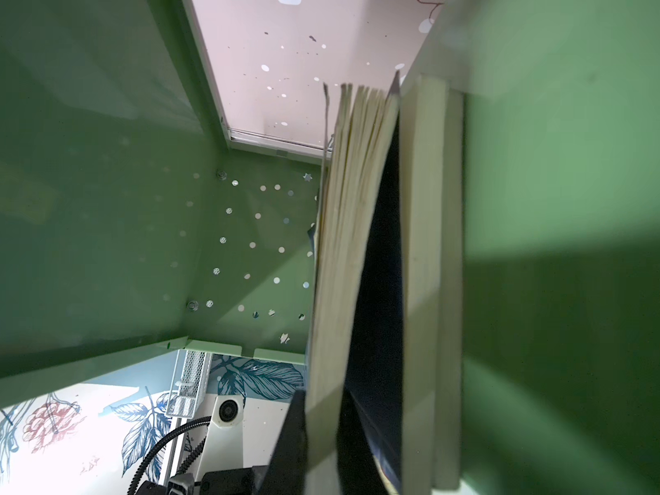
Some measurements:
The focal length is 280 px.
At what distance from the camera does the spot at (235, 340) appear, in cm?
About 26.3 cm from the camera.
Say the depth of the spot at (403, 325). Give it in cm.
The spot at (403, 325) sits about 8.7 cm away.
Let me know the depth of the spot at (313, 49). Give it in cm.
About 40.2 cm.
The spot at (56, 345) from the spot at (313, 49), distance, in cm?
They're about 43.4 cm apart.
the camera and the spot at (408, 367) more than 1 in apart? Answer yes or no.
yes
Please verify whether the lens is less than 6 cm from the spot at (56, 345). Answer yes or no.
no
